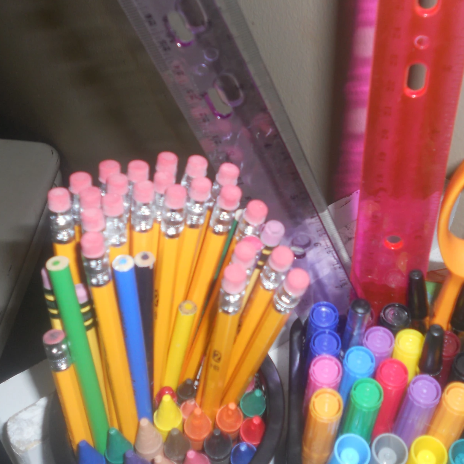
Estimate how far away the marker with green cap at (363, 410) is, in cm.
29.7
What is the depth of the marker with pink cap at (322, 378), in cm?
30.8
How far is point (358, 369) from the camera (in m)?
0.312
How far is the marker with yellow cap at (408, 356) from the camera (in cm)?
32.3
